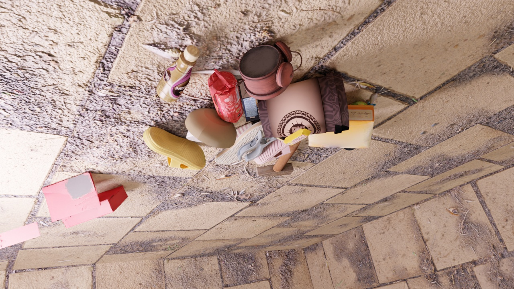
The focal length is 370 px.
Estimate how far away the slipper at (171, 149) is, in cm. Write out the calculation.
Edge pixels: (143, 138), (205, 164)
Real span parallel to the image plane ≈ 21.3 cm
Span in pixels = √((205 - 143)² + (164 - 138)²) = 67 px
Depth = focal length · real span / span in pixels = 370 · 21.3 / 67 = 117.6 cm
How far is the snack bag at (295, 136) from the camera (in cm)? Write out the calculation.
Edge pixels: (285, 143), (309, 130)
Real span parallel to the image plane ≈ 7.3 cm
Span in pixels = √((309 - 285)² + (143 - 130)²) = 27 px
Depth = focal length · real span / span in pixels = 370 · 7.3 / 27 = 100.0 cm
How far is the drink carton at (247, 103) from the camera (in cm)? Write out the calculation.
Edge pixels: (241, 79), (250, 121)
Real span parallel to the image plane ≈ 11.8 cm
Span in pixels = √((250 - 241)² + (121 - 79)²) = 43 px
Depth = focal length · real span / span in pixels = 370 · 11.8 / 43 = 101.5 cm
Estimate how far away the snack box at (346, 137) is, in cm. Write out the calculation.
Edge pixels: (309, 135), (371, 135)
Real span parallel to the image plane ≈ 19.5 cm
Span in pixels = 371 - 309 = 62 px
Depth = focal length · real span / span in pixels = 370 · 19.5 / 62 = 116.4 cm
